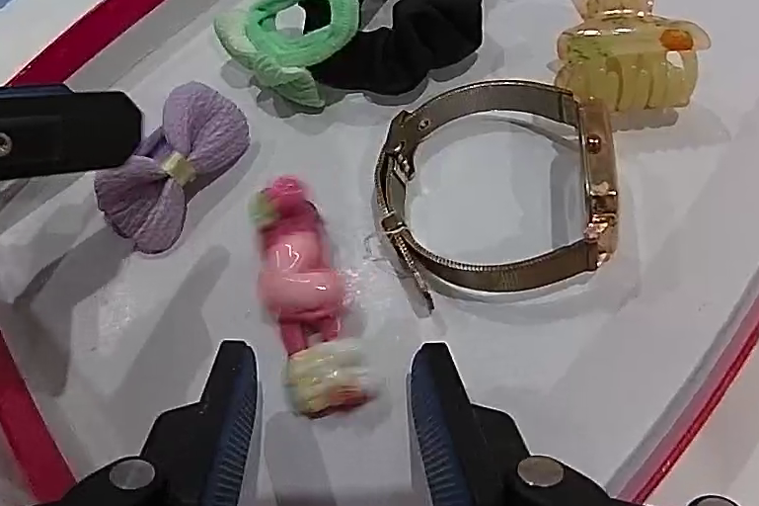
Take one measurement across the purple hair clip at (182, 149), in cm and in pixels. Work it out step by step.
True size ≈ 5.2 cm
Opposite edges: (116, 232), (225, 97)
Apparent size = √((225 - 116)² + (232 - 97)²) = 174 px
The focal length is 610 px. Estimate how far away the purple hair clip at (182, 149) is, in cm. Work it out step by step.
Depth = focal length × true size / apparent size = 610 × 5.2 / 174 = 18.2 cm
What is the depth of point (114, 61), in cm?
21.0
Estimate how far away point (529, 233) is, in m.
0.14
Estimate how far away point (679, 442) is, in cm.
8.6
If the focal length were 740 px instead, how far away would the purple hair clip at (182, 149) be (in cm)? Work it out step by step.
Depth = focal length × true size / apparent size = 740 × 5.2 / 174 = 22.1 cm
